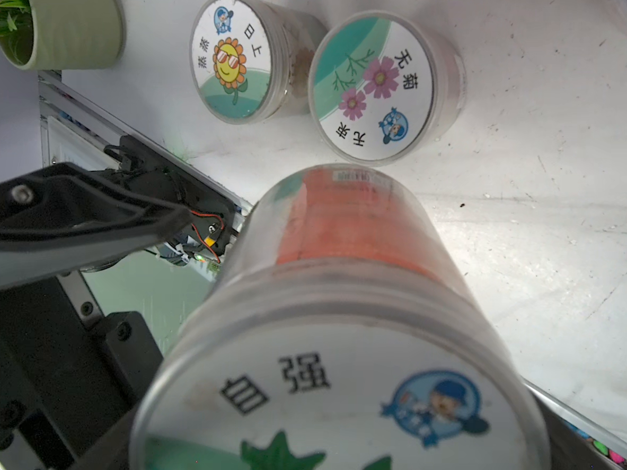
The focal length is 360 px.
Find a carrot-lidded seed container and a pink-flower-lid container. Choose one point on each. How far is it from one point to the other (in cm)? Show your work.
Carrot-lidded seed container: pixel (419, 441), depth ≈ 6.4 cm
Pink-flower-lid container: pixel (387, 95), depth ≈ 20.4 cm
Offset in the image plane ≈ 9.7 cm
Depth offset = 20.4 - 6.4 = 14.0 cm
Total distance = √(offset in the image plane² + depth offset²) = √(9.7² + 14.0²) = 17.0 cm
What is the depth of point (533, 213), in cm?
26.3
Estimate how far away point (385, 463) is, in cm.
6.5
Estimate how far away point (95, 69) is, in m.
0.442
